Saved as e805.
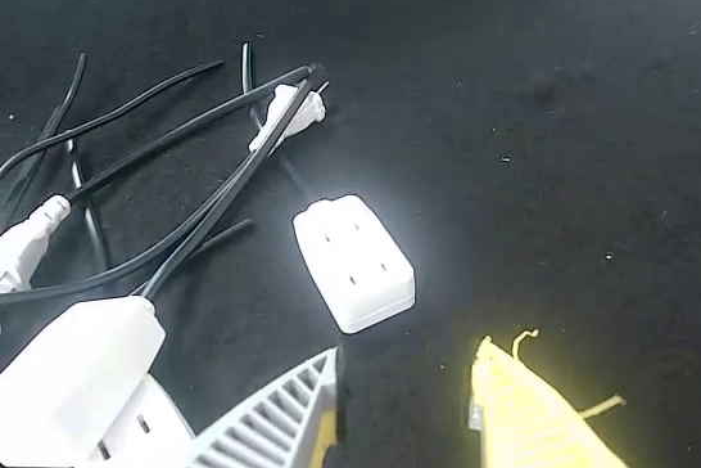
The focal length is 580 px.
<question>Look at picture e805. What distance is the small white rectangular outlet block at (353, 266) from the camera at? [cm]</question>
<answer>20.3</answer>
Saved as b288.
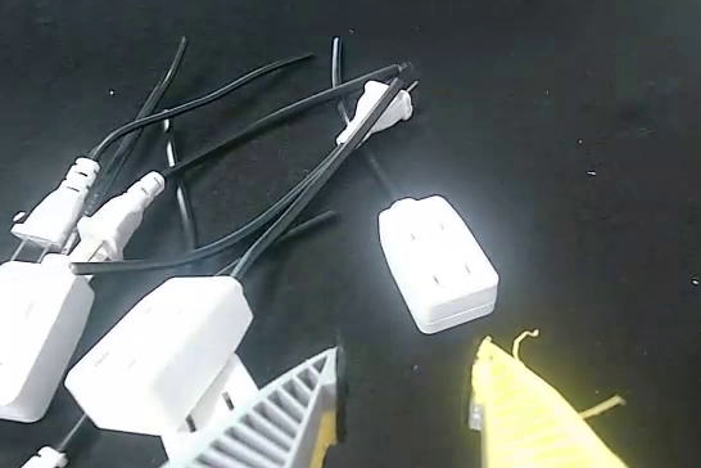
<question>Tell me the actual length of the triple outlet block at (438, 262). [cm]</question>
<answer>5.3</answer>
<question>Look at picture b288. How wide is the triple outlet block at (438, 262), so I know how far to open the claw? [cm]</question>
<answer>3.3</answer>
